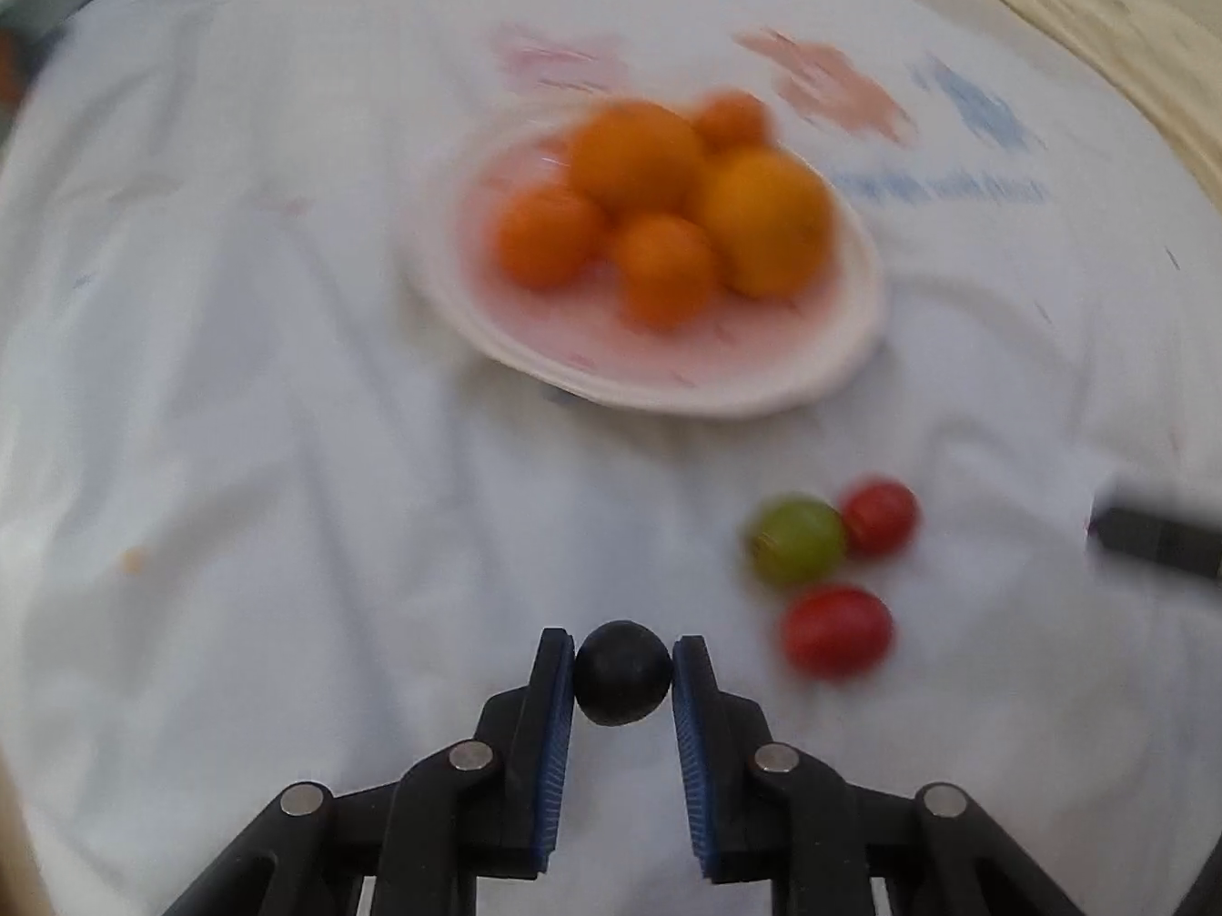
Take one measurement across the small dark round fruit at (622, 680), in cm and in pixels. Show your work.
Physical size ≈ 2.3 cm
Edge pixels: (622, 620), (622, 725)
Size in pixels = 725 - 620 = 105 px
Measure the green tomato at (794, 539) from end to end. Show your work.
Physical size ≈ 3.2 cm
Edge pixels: (781, 496), (808, 584)
Size in pixels = √((808 - 781)² + (584 - 496)²) = 92 px
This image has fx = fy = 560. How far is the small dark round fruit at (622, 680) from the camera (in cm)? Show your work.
Distance = focal length × physical size / size in pixels = 560 × 2.3 / 105 = 12.3 cm
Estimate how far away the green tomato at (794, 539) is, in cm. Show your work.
Distance = focal length × physical size / size in pixels = 560 × 3.2 / 92 = 19.5 cm
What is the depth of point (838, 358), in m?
0.196
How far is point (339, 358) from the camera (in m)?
0.184
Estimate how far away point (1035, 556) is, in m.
0.193
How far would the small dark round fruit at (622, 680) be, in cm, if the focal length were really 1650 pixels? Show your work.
Distance = focal length × physical size / size in pixels = 1650 × 2.3 / 105 = 36.1 cm
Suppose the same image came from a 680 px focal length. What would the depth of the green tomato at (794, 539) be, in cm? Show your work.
Distance = focal length × physical size / size in pixels = 680 × 3.2 / 92 = 23.7 cm
